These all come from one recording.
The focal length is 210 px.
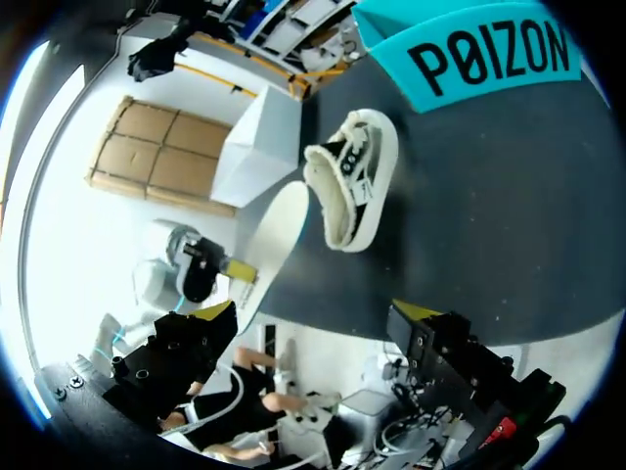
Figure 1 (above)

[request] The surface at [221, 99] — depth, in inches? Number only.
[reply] 60.2
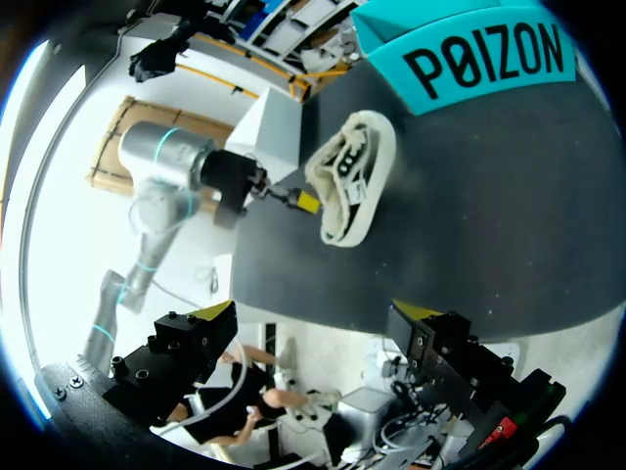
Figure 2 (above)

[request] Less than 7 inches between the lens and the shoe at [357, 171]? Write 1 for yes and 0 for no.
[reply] 0
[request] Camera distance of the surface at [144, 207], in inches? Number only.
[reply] 10.4
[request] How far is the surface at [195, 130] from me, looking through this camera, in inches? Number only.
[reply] 54.0
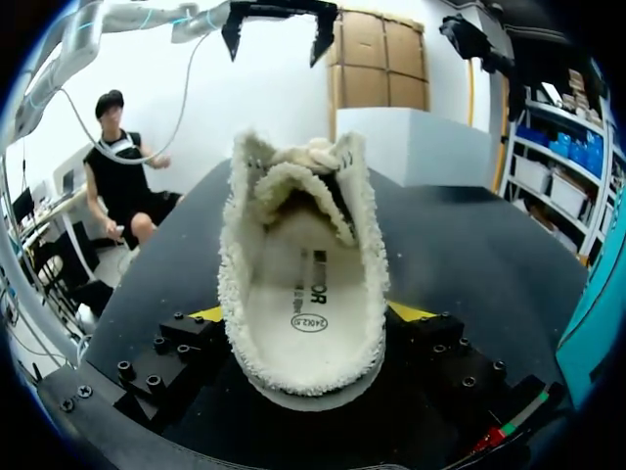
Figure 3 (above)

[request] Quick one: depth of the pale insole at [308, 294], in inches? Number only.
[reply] 3.9
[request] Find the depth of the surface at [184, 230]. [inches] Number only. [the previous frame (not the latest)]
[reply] 53.0
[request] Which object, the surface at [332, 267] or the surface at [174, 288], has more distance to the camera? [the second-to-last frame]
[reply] surface at [174, 288]
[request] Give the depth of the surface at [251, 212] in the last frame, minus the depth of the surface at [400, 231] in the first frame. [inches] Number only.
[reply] -7.1
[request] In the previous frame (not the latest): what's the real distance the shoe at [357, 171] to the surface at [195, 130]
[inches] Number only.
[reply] 65.7
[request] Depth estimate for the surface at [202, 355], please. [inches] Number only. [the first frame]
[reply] 2.8
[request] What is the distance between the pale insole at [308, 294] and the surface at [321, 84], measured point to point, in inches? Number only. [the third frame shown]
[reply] 60.4
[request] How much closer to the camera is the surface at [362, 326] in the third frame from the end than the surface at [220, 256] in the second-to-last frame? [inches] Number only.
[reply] 42.5
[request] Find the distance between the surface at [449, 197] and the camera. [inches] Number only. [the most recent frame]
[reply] 11.8
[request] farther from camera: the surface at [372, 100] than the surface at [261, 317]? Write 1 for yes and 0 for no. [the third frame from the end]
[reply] 0
